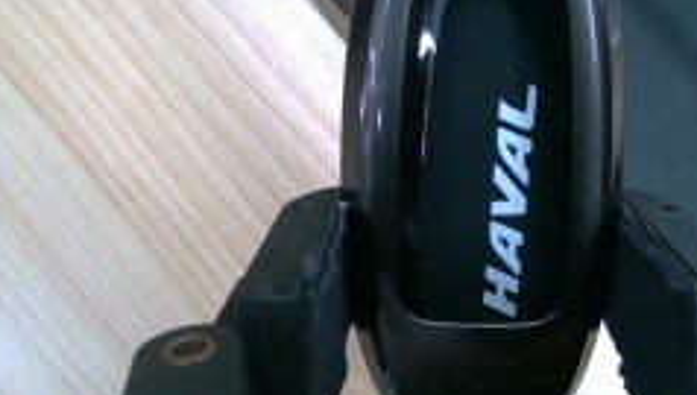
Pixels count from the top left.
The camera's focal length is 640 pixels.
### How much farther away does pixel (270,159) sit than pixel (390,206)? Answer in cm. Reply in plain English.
Just about 14.4 cm.

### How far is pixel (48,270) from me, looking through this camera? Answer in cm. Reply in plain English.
23.2 cm or so.

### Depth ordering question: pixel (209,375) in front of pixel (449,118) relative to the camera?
yes

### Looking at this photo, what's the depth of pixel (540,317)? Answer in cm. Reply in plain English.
8.8 cm from the camera.

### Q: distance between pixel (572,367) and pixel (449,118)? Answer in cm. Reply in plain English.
I'd say 4.0 cm.

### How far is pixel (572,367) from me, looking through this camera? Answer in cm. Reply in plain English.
The depth is 9.0 cm.

